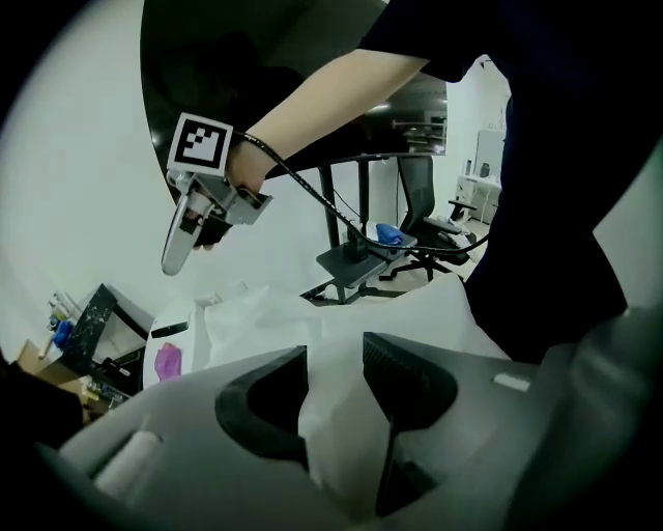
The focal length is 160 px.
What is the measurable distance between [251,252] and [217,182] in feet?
2.518

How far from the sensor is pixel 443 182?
1.448 m

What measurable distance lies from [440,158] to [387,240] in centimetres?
140.6

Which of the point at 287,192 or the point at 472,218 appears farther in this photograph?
the point at 472,218

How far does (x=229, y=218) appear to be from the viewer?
192 mm

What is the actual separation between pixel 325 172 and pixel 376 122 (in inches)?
10.05

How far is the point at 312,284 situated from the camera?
1.188 m

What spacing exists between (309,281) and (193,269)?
0.759 metres

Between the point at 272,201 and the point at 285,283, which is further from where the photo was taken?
the point at 285,283

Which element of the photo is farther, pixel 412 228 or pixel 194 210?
pixel 412 228

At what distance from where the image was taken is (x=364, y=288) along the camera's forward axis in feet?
3.726

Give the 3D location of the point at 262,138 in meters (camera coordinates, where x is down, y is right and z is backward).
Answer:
(-0.172, -0.101, -0.175)

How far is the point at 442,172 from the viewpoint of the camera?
137.0cm

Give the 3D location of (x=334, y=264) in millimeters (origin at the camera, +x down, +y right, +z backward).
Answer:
(18, -1, -645)

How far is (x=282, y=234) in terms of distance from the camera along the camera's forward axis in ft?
2.898

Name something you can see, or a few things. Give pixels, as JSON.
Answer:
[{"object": "cloth", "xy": [332, 406]}]

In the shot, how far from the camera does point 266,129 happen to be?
0.568 feet

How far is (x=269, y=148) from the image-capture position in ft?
0.607
